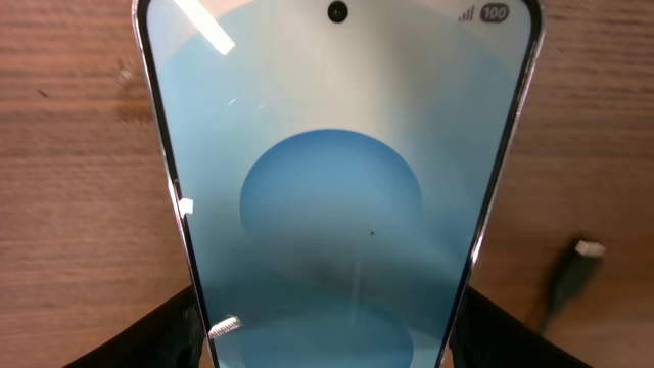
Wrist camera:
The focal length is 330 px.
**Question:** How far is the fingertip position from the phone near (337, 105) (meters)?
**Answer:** 0.059 meters in a straight line.

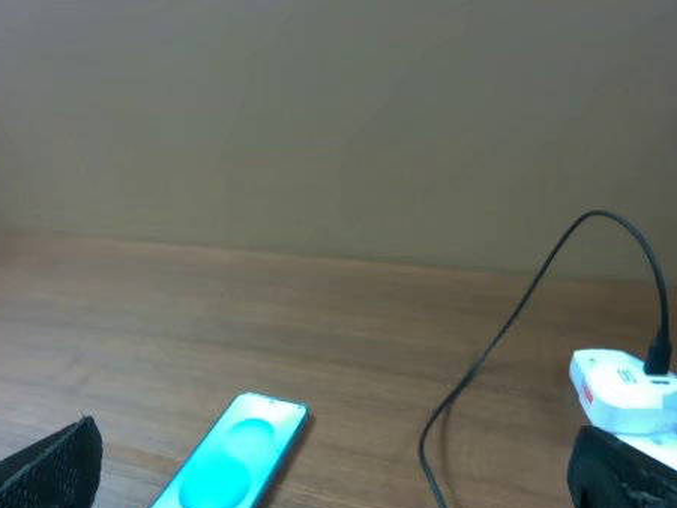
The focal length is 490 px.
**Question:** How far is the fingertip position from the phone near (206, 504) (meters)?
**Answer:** 0.280 meters in a straight line.

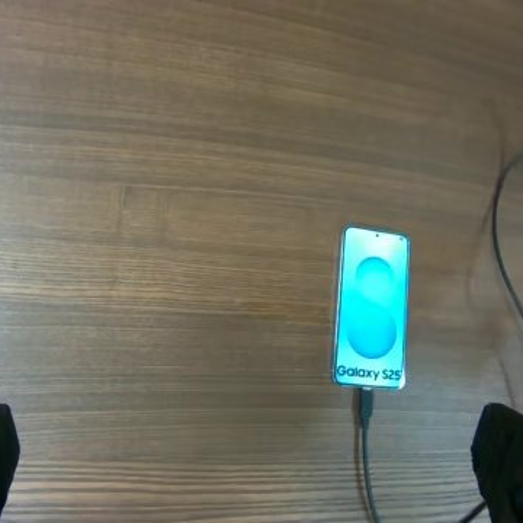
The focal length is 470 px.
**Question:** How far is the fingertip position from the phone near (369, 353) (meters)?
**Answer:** 0.356 meters in a straight line.

